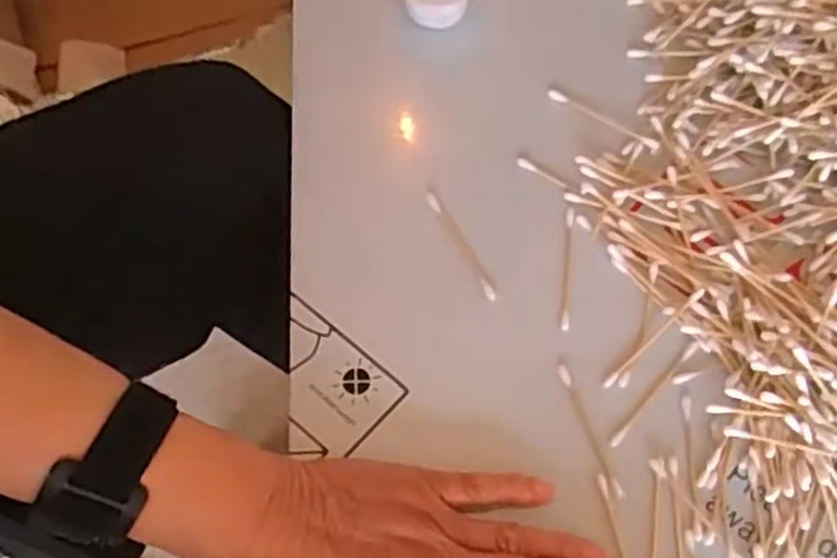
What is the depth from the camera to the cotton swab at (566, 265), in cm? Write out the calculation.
Edges: (570, 214), (563, 332)
Real span across the view ~ 6.3 cm
Apparent span = sqrt((570 - 563)**2 + (332 - 214)**2) = 118 px
Focal length ~ 770 px
Depth = focal length * real span / apparent span = 770 * 6.3 / 118 = 41.1 cm
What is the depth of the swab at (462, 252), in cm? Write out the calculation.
Edges: (427, 190), (495, 299)
Real span across the view ~ 6.9 cm
Apparent span = sqrt((495 - 427)**2 + (299 - 190)**2) = 128 px
Depth = focal length * real span / apparent span = 770 * 6.9 / 128 = 41.5 cm
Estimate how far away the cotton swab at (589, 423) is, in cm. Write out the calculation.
Edges: (559, 361), (620, 497)
Real span across the view ~ 7.4 cm
Apparent span = sqrt((620 - 559)**2 + (497 - 361)**2) = 149 px
Depth = focal length * real span / apparent span = 770 * 7.4 / 149 = 38.2 cm
